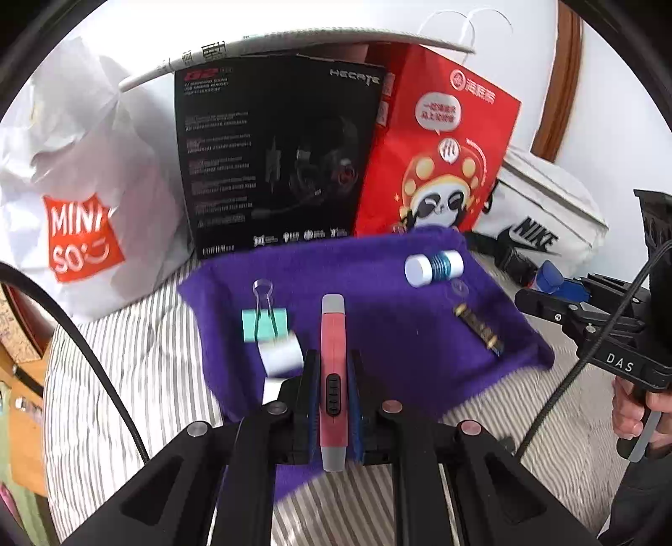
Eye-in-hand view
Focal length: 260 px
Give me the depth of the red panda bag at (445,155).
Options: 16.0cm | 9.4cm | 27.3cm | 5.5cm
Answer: 27.3cm
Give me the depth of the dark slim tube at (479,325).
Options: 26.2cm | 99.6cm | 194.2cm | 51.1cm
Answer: 26.2cm
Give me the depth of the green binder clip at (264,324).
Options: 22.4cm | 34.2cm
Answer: 22.4cm
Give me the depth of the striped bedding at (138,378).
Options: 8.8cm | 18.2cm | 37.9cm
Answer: 18.2cm
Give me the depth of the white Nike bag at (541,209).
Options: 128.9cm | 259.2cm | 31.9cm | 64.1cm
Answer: 31.9cm
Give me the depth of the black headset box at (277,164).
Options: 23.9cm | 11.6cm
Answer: 23.9cm
